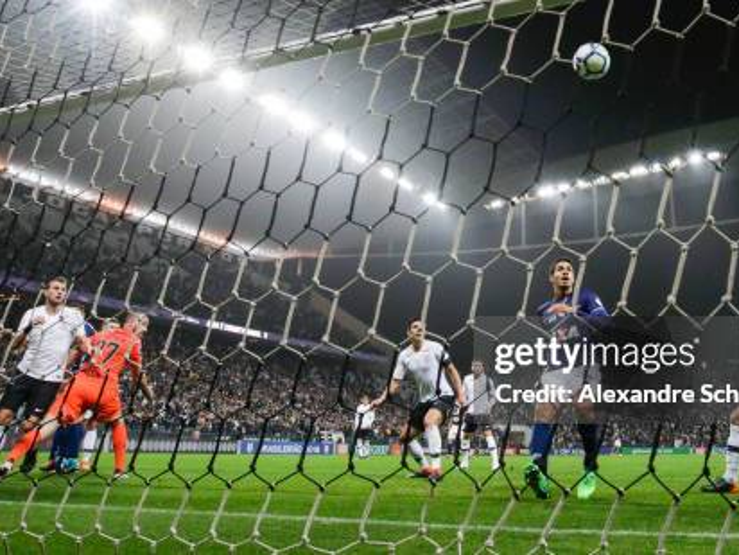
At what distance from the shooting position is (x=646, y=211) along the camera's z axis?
23.6m

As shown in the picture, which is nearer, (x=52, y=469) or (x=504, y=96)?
(x=52, y=469)

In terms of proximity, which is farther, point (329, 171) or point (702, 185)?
point (702, 185)

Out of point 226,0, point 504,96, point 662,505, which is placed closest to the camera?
point 662,505

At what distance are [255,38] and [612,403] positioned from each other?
15.6 meters

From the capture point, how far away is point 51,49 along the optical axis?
638 centimetres

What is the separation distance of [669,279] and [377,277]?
1022cm

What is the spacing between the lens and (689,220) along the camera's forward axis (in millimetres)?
22475

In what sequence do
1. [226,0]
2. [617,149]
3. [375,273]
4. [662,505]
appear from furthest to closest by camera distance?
[375,273] > [617,149] > [226,0] > [662,505]

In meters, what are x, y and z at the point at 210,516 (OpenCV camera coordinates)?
(-0.95, 1.43, 4.40)

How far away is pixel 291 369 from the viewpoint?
2733 cm

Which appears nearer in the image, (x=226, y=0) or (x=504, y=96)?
(x=226, y=0)

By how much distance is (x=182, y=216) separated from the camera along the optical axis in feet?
77.5

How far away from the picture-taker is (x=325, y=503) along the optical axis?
5.18m

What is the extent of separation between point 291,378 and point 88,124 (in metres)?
14.9

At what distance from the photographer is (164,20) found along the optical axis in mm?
7606

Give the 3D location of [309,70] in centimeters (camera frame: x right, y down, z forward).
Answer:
(-106, -364, 1298)

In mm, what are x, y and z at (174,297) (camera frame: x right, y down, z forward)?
(-6080, 617, 23014)

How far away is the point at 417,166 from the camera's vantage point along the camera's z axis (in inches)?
809

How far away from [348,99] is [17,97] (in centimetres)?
1060

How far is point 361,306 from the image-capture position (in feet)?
107

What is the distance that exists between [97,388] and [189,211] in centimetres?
1592

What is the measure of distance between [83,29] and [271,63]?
9.90 feet
